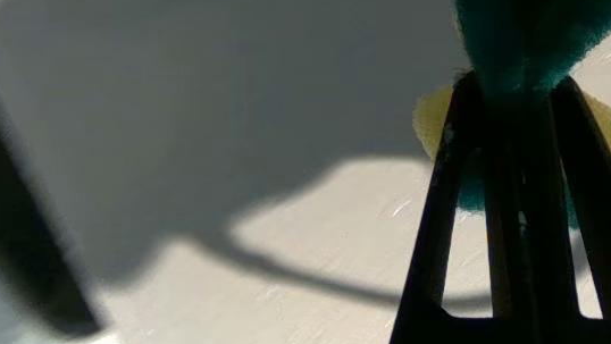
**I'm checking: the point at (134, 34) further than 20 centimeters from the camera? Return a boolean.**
True

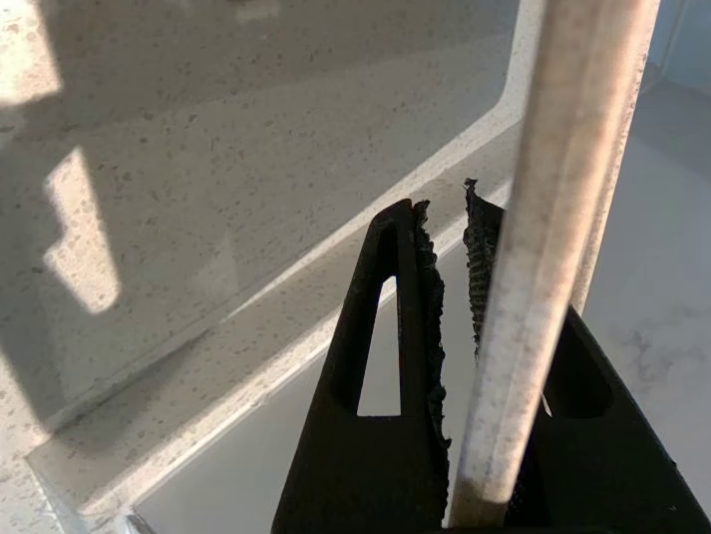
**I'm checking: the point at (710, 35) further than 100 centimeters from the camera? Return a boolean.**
False

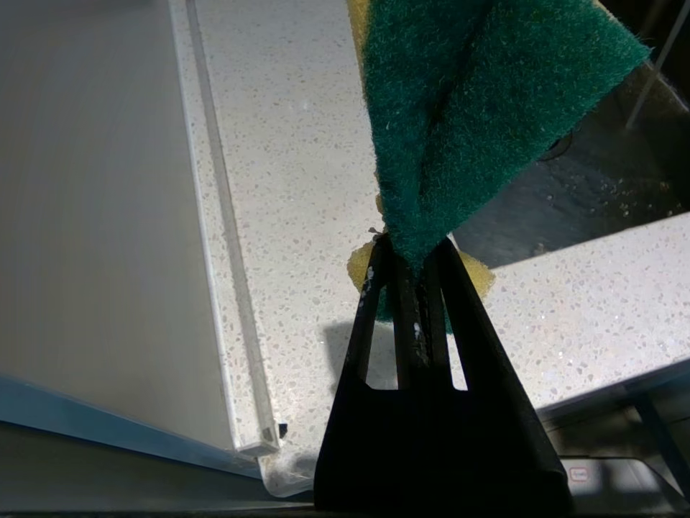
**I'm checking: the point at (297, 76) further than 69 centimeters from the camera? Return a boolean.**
False

